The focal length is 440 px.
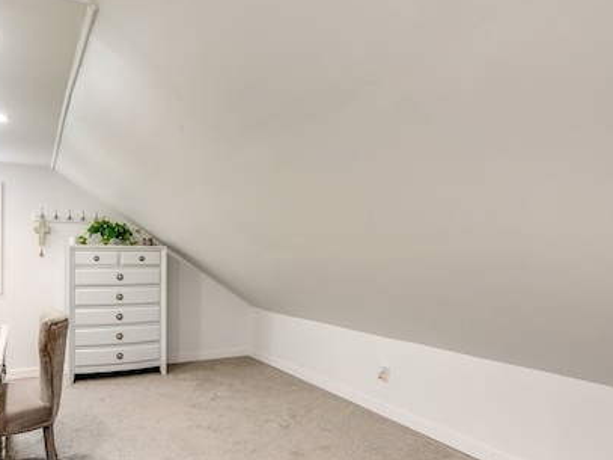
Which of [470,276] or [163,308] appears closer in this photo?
[470,276]

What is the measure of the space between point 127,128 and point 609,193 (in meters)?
2.20

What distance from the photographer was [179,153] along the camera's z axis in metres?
2.39

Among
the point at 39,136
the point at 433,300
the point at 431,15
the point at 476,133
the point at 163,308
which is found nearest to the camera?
the point at 431,15

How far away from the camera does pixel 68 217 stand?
14.5 feet

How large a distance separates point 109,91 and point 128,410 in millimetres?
2457

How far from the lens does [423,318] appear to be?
9.23ft

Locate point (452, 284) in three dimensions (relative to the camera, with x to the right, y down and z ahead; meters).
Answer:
(0.69, 0.27, 2.24)

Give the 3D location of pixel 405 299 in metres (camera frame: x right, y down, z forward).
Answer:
(0.57, 0.42, 2.69)

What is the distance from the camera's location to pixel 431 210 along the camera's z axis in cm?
177

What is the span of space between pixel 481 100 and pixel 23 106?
8.37ft

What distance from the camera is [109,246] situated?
4188 millimetres

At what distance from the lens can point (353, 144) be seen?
5.32 ft

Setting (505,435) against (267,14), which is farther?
(505,435)

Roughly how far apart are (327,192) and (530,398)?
67.8 inches

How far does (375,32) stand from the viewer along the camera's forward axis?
3.82 feet

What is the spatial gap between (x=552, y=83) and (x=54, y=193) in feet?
14.9

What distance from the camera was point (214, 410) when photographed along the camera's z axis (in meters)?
3.39

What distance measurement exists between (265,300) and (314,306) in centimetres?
93

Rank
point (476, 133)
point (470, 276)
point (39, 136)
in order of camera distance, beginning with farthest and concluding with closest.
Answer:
point (39, 136)
point (470, 276)
point (476, 133)

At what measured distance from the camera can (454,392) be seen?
3.00 meters

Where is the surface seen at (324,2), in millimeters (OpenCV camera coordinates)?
(34, -550, 1145)

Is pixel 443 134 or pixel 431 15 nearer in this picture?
pixel 431 15
